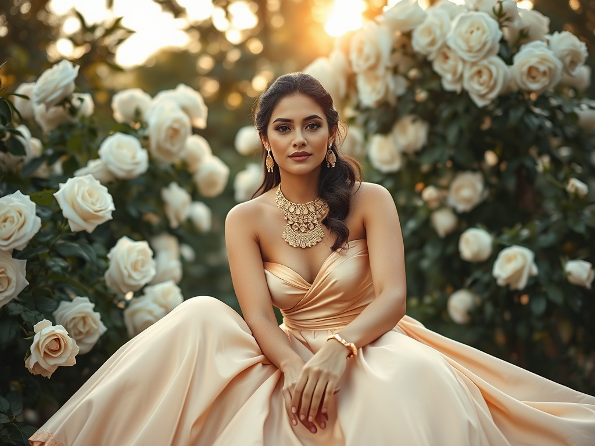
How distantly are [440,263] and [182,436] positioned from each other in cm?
250

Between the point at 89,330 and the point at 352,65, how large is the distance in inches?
100

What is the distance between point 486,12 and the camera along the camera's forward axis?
3633mm

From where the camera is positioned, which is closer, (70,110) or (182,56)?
(70,110)

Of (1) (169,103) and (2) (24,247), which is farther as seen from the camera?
(1) (169,103)

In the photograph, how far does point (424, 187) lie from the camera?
13.7ft

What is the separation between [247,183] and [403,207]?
4.98 ft

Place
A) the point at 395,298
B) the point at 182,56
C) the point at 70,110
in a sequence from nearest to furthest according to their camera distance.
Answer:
the point at 395,298 < the point at 70,110 < the point at 182,56

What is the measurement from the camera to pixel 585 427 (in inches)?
88.4

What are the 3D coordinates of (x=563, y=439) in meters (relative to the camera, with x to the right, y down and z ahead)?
(1.06, 0.86, 2.24)

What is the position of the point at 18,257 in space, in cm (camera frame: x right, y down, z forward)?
(-132, 16, 268)

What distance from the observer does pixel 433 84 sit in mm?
3855

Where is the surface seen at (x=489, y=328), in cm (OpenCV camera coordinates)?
(133, 73, 390)

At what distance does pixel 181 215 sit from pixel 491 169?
225cm

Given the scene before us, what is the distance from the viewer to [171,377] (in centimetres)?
224

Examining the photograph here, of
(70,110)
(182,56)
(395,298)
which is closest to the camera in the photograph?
(395,298)

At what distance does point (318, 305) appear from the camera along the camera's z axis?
2.67 metres

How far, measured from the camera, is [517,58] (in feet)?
11.4

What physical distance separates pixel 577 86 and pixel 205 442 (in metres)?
3.35

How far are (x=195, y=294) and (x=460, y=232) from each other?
117 inches

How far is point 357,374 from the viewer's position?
2.21 metres

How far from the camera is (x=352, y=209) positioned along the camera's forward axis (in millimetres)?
2787

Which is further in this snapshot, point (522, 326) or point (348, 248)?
point (522, 326)
